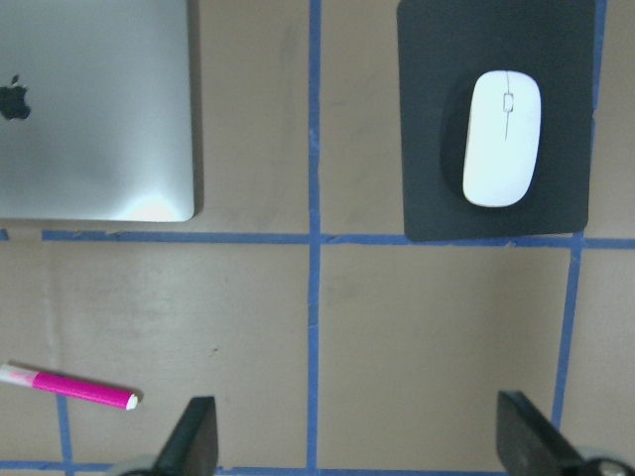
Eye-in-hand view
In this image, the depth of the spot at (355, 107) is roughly 398 mm.
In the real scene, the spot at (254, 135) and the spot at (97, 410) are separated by 310 mm, point to point.
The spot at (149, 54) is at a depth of 385 mm.
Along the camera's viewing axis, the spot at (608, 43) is 386 mm out.
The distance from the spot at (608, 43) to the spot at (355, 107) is 219 mm.
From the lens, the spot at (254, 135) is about 403 mm away.
